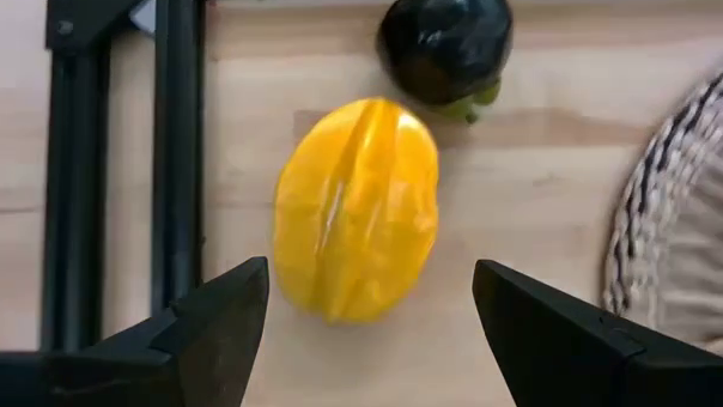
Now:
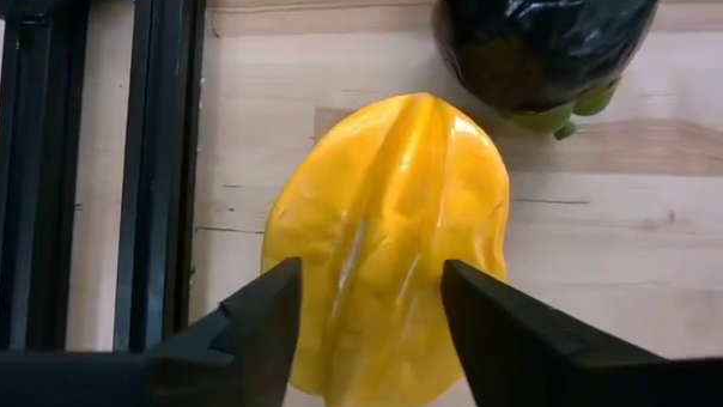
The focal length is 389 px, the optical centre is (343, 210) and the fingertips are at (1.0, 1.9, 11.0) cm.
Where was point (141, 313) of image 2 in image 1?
[171, 273]
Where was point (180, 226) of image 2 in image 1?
[196, 206]
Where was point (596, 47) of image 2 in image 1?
[476, 60]
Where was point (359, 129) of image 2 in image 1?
[333, 125]
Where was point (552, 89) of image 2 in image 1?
[454, 88]
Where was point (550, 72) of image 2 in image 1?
[452, 77]
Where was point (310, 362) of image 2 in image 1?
[306, 286]
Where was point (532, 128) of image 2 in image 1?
[449, 117]
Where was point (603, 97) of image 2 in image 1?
[492, 92]
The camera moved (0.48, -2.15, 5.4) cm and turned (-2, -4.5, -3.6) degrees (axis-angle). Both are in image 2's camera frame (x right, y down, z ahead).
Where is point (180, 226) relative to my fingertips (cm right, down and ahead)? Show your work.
Same point in image 1: (196, 206)
Lens distortion: small
Corrected for the turn = (196, 206) rotated by (2, 4.5, 3.6) degrees = (231, 185)
Parallax in x = 231 - 180 = 51 px
Pixels from centre = 231 - 343 = -112 px
Depth = (focal length * move right - pixels from centre * move ahead) / parallax = (389 * 0.48 - (-112) * 5.4) / 51 = (186.72 - (-604.8)) / 51 = 791.52 / 51 = 15.5 cm
Right of the camera = (x - centre x) * depth / focal length = (180 - 343) * 15.5 / 389 = -6.5 cm
Down from the camera = (y - centre y) * depth / focal length = (226 - 210) * 15.5 / 389 = 0.6 cm
From the fingertips = (right, down, depth) - fingertips = (-6.5, 0.6, 15.5) - (1.0, 1.9, 11.0) = (-7.5, -1.3, 4.5) cm
Between the fingers? no
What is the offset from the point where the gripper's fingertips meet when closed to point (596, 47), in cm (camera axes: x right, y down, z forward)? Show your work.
Same point in image 1: (476, 60)
Lens distortion: small
Corrected for the turn = (476, 60) rotated by (2, 4.5, 3.6) degrees = (523, 49)
Parallax in x = 523 - 596 = -73 px
Pixels from centre = 523 - 343 = 180 px
Depth = (focal length * move right - pixels from centre * move ahead) / parallax = (389 * 0.48 - 180 * 5.4) / (-73) = (186.72 - 972) / (-73) = -785.28 / (-73) = 10.8 cm
Right of the camera = (x - centre x) * depth / focal length = (596 - 343) * 10.8 / 389 = 7.0 cm
Down from the camera = (y - centre y) * depth / focal length = (47 - 210) * 10.8 / 389 = -4.5 cm
From the fingertips = (right, down, depth) - fingertips = (7.0, -4.5, 10.8) - (1.0, 1.9, 11.0) = (6.0, -6.4, -0.2) cm
Between the fingers? no
